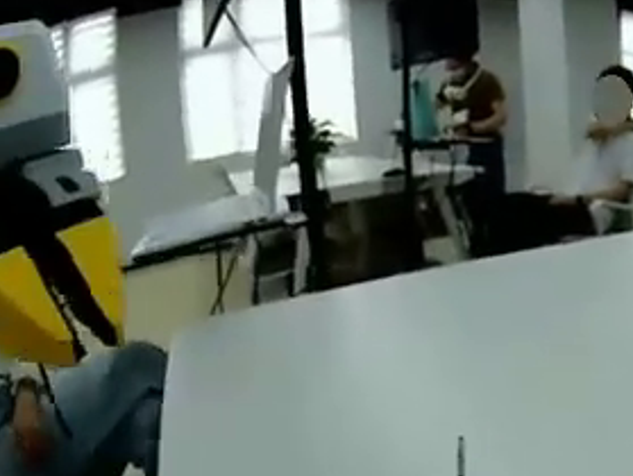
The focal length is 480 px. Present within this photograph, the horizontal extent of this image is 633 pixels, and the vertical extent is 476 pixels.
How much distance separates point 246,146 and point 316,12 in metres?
1.416

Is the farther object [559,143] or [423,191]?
[559,143]

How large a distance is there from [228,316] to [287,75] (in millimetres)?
383

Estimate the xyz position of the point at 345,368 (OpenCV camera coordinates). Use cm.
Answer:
(2.8, 13.5, 48.7)

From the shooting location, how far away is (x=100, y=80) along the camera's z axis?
159.56 inches

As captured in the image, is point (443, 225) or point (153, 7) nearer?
point (443, 225)

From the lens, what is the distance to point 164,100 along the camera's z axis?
4.186m

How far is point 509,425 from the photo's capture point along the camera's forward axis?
341 mm

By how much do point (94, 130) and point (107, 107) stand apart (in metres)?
0.235

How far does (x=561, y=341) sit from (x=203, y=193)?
13.691ft

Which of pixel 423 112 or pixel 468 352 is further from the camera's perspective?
pixel 423 112

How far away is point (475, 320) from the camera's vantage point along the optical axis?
0.545 metres

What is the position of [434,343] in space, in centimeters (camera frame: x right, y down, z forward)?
(12.8, 11.7, 50.7)

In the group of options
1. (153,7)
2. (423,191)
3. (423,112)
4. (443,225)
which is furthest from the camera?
(153,7)

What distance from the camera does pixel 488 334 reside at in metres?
0.508

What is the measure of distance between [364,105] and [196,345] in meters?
4.119

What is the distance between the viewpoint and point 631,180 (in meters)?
1.817

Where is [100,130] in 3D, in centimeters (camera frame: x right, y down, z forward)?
(-207.6, -102.1, 412.5)

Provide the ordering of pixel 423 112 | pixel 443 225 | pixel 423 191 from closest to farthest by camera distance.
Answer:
pixel 423 112 < pixel 423 191 < pixel 443 225

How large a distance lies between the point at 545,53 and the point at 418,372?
400.9 centimetres

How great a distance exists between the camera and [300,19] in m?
0.844

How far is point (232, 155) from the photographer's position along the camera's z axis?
4.363m

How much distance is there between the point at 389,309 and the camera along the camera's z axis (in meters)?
0.626
